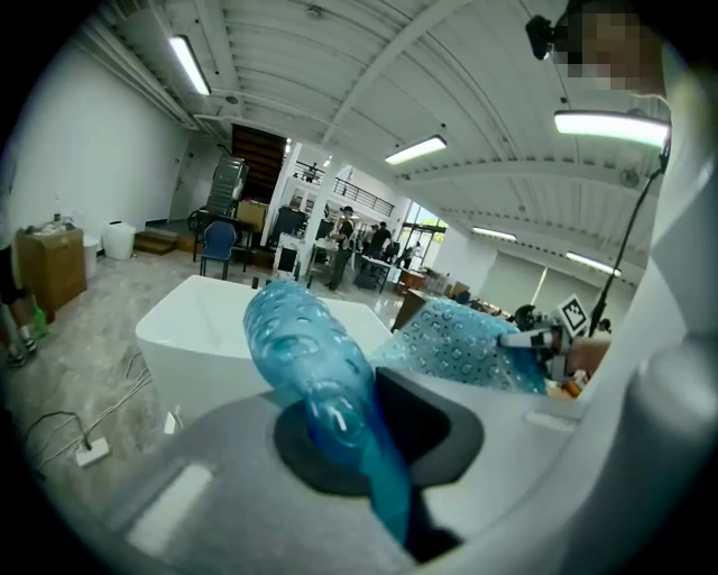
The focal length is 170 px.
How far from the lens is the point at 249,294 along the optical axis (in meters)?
1.084

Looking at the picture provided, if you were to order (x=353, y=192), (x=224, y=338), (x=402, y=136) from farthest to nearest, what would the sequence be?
(x=353, y=192), (x=402, y=136), (x=224, y=338)

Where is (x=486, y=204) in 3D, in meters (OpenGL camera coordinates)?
(2.584, 1.749, -3.083)

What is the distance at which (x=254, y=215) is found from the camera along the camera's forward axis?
2.710 metres

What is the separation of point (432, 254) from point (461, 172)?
12.682ft

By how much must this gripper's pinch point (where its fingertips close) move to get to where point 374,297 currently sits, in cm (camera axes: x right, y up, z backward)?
(13.3, -22.7, -375.7)

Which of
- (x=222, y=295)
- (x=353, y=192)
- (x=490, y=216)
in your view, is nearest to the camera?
(x=222, y=295)

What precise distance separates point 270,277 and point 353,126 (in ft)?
9.589

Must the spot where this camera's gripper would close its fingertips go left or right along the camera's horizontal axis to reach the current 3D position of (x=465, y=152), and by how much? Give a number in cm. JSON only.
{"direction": "right", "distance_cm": 137.4}

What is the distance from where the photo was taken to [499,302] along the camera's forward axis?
4.797 m

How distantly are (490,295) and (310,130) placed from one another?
672.9 cm

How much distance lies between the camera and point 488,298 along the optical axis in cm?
511.3

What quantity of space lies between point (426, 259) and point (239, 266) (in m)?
5.532

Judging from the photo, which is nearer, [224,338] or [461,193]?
[224,338]

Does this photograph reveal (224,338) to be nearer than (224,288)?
Yes

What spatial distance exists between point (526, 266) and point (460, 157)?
171.24 inches

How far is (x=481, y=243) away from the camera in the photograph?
16.724 ft

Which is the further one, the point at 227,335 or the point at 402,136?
the point at 402,136

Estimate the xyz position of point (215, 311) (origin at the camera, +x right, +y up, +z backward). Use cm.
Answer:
(-84.0, -14.9, -75.0)

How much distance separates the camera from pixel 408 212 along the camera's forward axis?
244.89 inches

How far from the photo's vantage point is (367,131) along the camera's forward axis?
2212mm

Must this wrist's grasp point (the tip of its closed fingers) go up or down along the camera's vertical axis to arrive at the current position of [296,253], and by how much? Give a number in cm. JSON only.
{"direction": "up", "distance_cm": 62.1}

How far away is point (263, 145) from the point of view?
2739 mm

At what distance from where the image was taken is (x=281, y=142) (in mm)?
2737

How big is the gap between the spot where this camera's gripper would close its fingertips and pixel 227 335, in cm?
87.6

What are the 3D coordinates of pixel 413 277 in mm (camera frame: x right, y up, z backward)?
(1260, 190, -4631)

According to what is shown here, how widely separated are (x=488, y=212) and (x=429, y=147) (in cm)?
267.9
